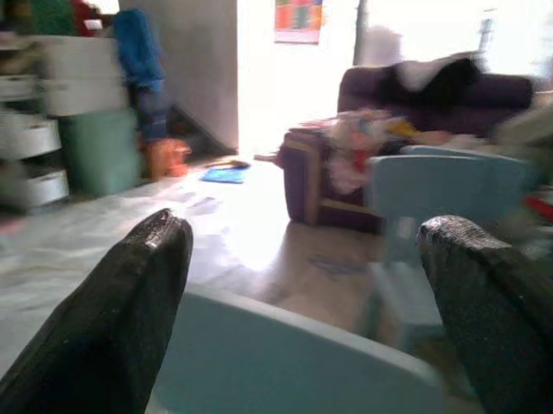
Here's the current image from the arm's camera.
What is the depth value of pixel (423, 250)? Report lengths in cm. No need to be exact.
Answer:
~10 centimetres
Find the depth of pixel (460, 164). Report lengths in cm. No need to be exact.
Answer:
~101 centimetres
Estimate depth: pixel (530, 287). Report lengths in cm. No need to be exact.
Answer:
~6 centimetres
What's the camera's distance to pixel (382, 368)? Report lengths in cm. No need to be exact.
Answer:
~35 centimetres
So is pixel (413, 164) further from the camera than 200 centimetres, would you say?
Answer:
nope
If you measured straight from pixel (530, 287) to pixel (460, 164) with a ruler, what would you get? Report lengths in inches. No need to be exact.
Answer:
~42 inches
